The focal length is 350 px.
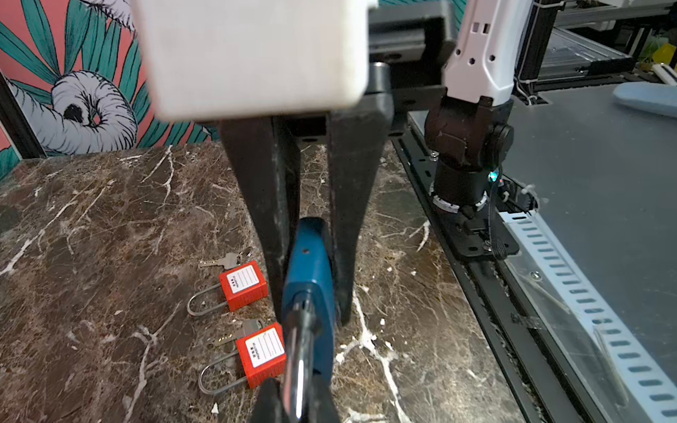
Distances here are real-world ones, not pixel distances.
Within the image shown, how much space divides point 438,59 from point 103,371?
0.385 metres

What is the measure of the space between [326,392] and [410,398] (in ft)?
0.875

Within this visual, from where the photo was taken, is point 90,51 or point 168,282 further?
point 90,51

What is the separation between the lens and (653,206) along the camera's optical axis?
1.636ft

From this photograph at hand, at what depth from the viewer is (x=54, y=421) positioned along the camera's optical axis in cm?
29.4

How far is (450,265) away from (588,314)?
5.07 inches

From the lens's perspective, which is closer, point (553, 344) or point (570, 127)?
point (553, 344)

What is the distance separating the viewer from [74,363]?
0.333 meters

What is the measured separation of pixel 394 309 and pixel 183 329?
224 millimetres

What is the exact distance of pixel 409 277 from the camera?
0.418m

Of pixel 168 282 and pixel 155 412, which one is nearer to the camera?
pixel 155 412

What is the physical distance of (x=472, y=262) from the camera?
433 millimetres

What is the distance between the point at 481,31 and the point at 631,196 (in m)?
0.319

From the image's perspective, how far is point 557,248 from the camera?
1.465 feet

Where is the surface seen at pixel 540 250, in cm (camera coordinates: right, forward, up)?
(22.9, 44.4, -4.1)

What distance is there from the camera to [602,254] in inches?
17.30

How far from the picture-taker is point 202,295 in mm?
394

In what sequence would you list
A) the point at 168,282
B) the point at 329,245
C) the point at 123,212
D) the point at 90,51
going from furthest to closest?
the point at 90,51 > the point at 123,212 > the point at 168,282 > the point at 329,245

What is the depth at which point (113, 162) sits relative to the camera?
1.989 feet

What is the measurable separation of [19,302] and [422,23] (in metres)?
0.509

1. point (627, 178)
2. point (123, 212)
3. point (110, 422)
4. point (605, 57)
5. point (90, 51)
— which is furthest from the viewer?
point (605, 57)

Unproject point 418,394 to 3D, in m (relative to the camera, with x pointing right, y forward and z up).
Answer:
(0.066, 0.324, -0.147)

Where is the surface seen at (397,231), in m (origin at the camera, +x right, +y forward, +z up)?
(0.073, 0.473, -0.023)
